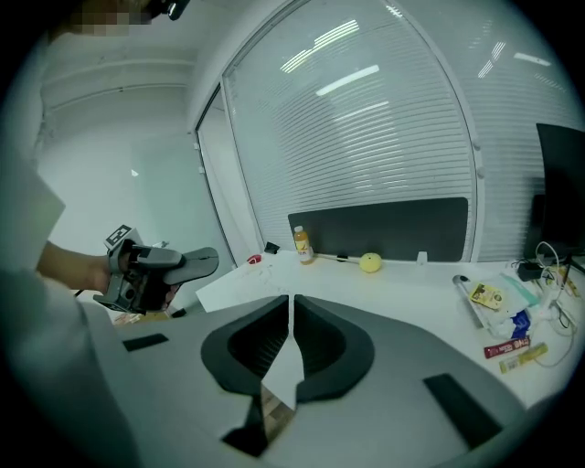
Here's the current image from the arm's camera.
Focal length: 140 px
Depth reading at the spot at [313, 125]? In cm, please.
47.7
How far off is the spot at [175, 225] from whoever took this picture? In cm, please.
124.0
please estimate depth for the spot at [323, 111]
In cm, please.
43.0
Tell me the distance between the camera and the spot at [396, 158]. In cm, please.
35.1
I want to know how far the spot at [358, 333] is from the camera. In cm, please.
5.5
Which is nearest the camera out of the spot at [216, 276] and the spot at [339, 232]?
spot at [339, 232]
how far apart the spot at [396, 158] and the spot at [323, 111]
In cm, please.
32.6
